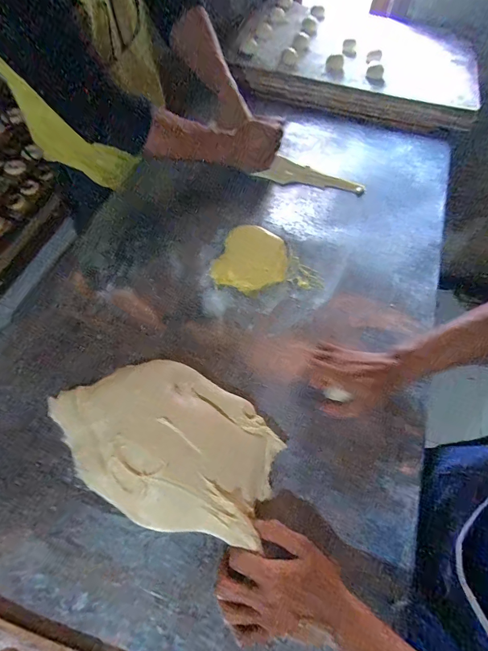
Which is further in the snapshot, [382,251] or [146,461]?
[382,251]

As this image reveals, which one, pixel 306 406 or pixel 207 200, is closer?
pixel 306 406

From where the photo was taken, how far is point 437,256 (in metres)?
0.625

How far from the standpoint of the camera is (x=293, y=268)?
602 millimetres

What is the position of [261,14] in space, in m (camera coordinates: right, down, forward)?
(0.054, -0.968, 1.072)

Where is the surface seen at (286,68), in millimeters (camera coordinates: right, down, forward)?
(111, -676, 906)

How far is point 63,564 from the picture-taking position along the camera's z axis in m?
0.385

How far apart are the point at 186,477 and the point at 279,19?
1305 millimetres

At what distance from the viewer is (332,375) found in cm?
47.9

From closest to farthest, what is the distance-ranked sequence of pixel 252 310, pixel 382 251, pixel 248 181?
pixel 252 310 < pixel 382 251 < pixel 248 181

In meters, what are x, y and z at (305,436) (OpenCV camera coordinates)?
(0.083, 0.151, 0.466)

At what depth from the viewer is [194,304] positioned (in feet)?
1.859

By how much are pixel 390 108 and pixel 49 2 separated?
77.1cm

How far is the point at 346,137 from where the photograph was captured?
2.709 ft

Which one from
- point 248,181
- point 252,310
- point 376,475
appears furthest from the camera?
point 248,181

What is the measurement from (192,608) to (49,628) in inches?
5.73

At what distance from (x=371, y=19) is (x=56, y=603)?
142.4 centimetres

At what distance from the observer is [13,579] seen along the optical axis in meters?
0.372

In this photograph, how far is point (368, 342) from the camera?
538 millimetres

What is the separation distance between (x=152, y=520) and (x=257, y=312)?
321 millimetres

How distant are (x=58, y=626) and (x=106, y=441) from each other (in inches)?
7.21

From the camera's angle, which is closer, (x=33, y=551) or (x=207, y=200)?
(x=33, y=551)

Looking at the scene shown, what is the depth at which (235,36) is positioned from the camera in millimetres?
885
